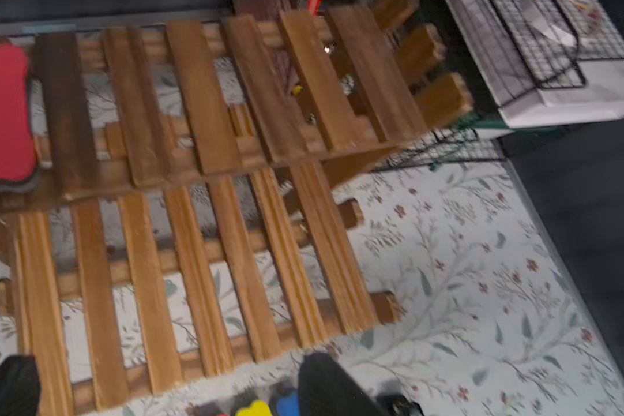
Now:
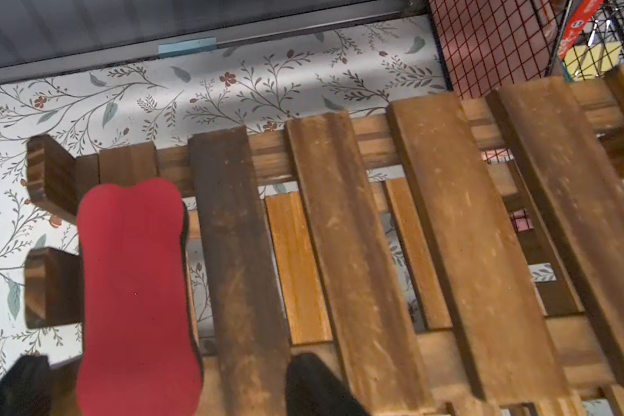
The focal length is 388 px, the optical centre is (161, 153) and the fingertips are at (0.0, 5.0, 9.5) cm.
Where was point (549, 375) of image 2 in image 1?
[233, 158]
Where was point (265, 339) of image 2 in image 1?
[82, 151]
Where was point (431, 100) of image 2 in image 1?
[187, 23]
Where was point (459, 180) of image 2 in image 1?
[198, 65]
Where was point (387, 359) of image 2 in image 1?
[153, 155]
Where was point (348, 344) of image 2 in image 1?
[132, 150]
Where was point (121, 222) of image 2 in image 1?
out of view
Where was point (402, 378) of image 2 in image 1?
[161, 164]
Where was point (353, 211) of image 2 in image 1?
[139, 80]
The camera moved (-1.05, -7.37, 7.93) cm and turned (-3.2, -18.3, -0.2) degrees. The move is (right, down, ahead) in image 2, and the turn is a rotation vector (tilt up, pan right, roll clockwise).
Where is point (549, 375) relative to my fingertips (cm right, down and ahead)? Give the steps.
Match in image 1: (233, 158)
Lens distortion: small
Without the rotation = (233, 158) rotated by (3.2, 18.3, 0.2) degrees = (375, 136)
Disparity in y = 136 − 375 = -239 px
Pixels from centre = 136 − 153 = -17 px
Depth = (focal length × move down − pixels from centre × move ahead) / disparity = (388 × (-7.37) − (-17) × 7.93) / (-239) = (-2859.56 − (-134.81)) / (-239) = -2724.75 / (-239) = 11.4 cm
Right of the camera ≈ 11.4 cm
Down from the camera ≈ 6.1 cm
From the fingertips = (right, down, depth) − fingertips = (11.4, 6.1, 11.4) − (0.0, 5.0, 9.5) = (11.4, 1.1, 1.9) cm
Between the fingers? no
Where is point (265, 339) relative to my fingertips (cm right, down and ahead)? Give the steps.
Match in image 1: (82, 151)
Lens distortion: small
Without the rotation = (82, 151) rotated by (3.2, 18.3, 0.2) degrees = (207, 129)
Disparity in y = 129 − 339 = -210 px
Pixels from centre = 129 − 153 = -24 px
Depth = (focal length × move down − pixels from centre × move ahead) / disparity = (388 × (-7.37) − (-24) × 7.93) / (-210) = (-2859.56 − (-190.32)) / (-210) = -2669.24 / (-210) = 12.7 cm
Right of the camera ≈ 3.4 cm
Down from the camera ≈ 5.7 cm
From the fingertips = (right, down, depth) − fingertips = (3.4, 5.7, 12.7) − (0.0, 5.0, 9.5) = (3.4, 0.7, 3.2) cm
Between the fingers? no
